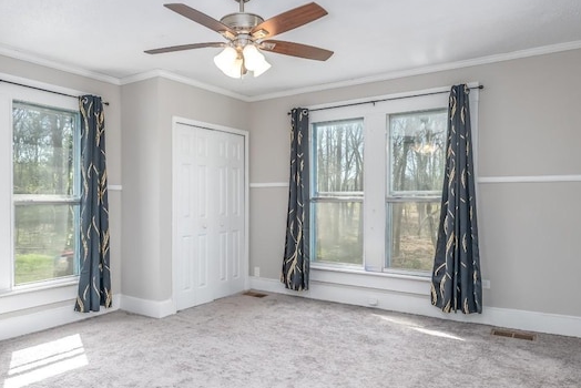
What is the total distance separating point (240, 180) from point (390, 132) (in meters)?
1.98

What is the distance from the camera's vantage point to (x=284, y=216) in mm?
5346

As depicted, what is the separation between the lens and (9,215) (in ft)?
12.0

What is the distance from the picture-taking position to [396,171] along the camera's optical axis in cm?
465

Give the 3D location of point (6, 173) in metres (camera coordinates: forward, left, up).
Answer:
(3.64, 2.47, 0.18)

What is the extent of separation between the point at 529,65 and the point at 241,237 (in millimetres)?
3618

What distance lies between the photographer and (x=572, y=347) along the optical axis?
345cm

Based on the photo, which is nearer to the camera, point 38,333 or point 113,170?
point 38,333

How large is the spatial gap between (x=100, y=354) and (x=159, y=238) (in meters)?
1.35

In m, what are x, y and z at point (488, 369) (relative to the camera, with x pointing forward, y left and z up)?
(3.05, -1.40, -1.25)

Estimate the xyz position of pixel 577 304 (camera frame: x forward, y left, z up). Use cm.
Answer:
(372, -245, -95)

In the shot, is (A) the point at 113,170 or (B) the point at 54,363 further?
(A) the point at 113,170

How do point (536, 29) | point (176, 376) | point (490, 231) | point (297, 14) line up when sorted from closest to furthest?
point (297, 14)
point (176, 376)
point (536, 29)
point (490, 231)

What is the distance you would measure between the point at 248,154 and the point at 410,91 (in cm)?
216

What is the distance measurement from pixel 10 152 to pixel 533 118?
4634mm

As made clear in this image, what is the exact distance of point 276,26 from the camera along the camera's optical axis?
2.50m

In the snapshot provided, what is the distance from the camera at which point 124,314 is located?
4384 millimetres

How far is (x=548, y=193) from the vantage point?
12.6ft

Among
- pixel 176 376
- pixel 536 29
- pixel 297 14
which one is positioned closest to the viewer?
pixel 297 14

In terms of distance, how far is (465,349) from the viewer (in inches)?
135

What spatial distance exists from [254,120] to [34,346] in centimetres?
351

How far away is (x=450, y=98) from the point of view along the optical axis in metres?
4.15
